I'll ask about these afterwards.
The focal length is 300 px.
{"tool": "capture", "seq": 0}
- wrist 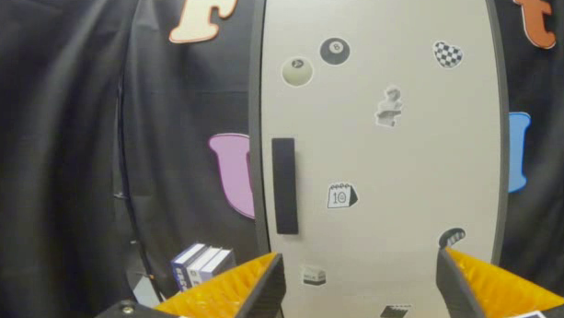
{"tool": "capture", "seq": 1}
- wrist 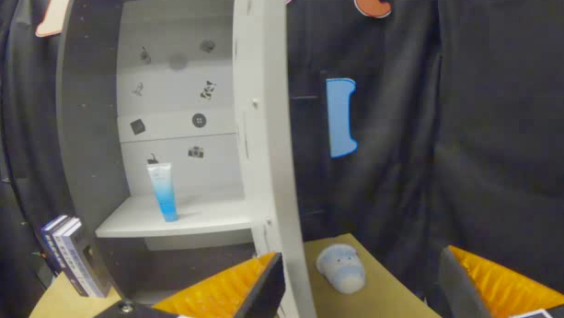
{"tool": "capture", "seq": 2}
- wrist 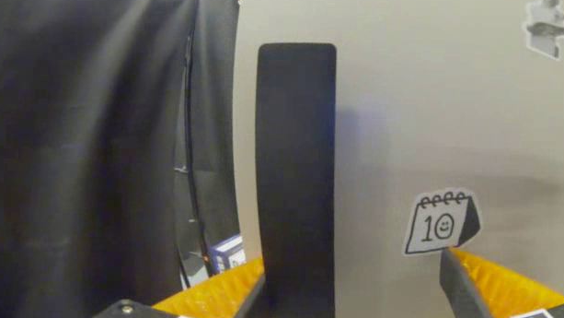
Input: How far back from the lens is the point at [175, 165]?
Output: ~95.4cm
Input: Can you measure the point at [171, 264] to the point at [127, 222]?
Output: ~23.4cm
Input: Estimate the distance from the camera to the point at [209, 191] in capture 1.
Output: ~80.5cm
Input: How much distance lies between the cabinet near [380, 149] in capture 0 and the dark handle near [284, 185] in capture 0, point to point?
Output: ~14.1cm
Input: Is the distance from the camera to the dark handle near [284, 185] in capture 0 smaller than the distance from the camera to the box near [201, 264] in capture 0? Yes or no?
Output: yes
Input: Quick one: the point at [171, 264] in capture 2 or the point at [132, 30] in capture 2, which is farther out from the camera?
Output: the point at [171, 264] in capture 2
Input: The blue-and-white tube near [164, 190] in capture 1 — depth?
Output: ~57.4cm
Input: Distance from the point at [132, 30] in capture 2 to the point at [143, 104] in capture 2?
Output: ~25.2cm
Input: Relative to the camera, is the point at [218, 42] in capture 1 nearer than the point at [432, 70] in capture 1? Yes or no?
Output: yes
